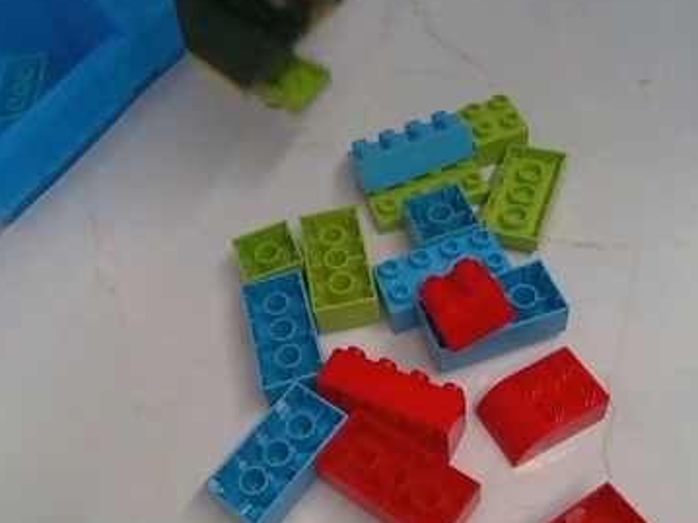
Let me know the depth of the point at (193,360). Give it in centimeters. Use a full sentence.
From the viewpoint of this photo, the point at (193,360) is 39.0 cm away.

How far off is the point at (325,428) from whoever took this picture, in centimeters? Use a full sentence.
From the lens, the point at (325,428) is about 34.0 cm away.

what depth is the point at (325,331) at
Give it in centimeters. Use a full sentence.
The point at (325,331) sits 38.4 cm from the camera.

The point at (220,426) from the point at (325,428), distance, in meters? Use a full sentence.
The straight-line distance between the point at (220,426) and the point at (325,428) is 0.057 m.

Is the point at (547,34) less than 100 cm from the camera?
Yes.

